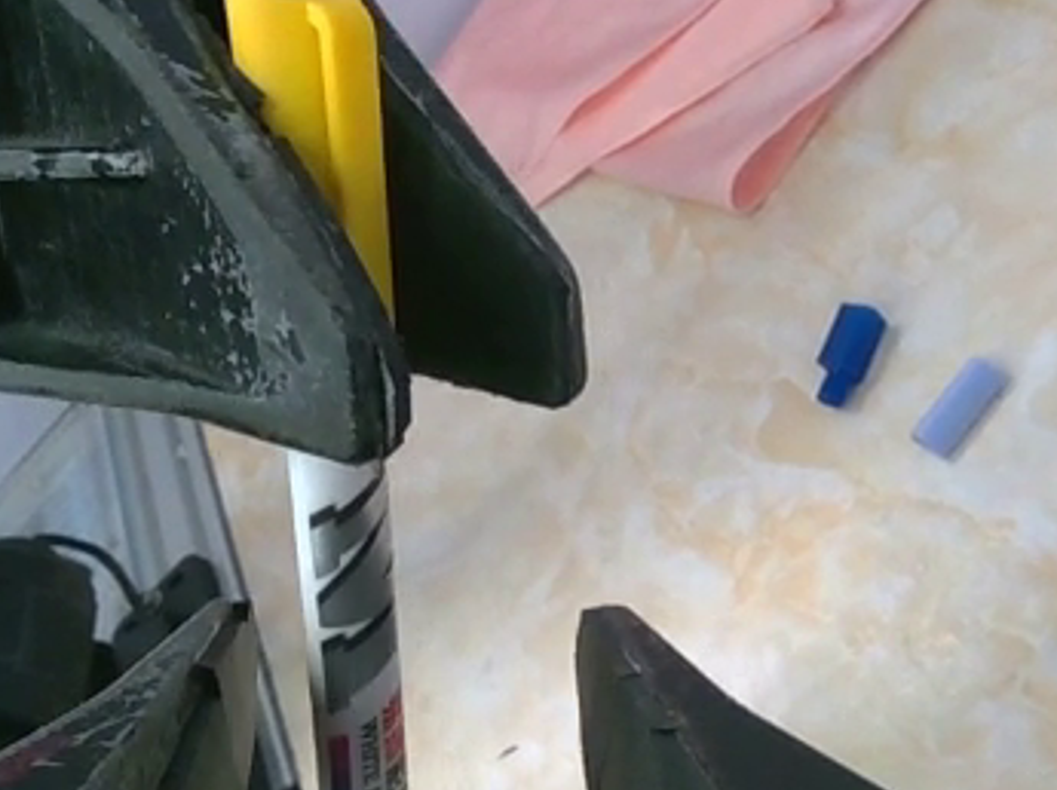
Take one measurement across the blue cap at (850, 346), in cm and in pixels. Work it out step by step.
True size ≈ 3.3 cm
Edge pixels: (828, 402), (866, 308)
Apparent size = √((866 - 828)² + (402 - 308)²) = 101 px
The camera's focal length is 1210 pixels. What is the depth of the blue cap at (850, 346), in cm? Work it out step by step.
Depth = focal length × true size / apparent size = 1210 × 3.3 / 101 = 39.5 cm
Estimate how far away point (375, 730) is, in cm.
12.0
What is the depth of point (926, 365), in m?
0.378
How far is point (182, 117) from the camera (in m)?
0.099
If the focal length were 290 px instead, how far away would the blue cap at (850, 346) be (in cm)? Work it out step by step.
Depth = focal length × true size / apparent size = 290 × 3.3 / 101 = 9.5 cm
